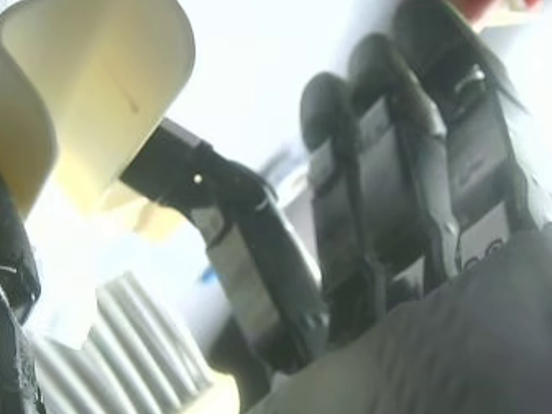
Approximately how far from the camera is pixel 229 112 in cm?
28.4

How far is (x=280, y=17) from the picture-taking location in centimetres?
25.4

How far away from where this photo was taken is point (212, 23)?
219 millimetres

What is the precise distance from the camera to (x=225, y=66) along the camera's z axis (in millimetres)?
249

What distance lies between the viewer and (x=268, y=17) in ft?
0.807
